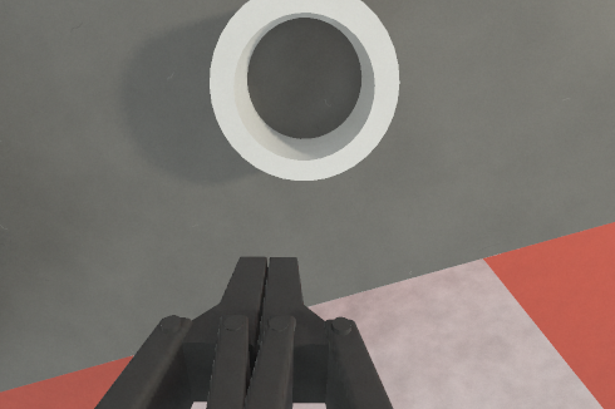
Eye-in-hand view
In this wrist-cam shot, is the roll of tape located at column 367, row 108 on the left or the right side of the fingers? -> right
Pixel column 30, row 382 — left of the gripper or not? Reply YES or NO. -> YES
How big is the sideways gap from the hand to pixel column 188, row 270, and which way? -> left by 8.6 cm
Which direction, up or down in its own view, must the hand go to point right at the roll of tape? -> up
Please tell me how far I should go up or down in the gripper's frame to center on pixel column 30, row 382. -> down by 25.3 cm
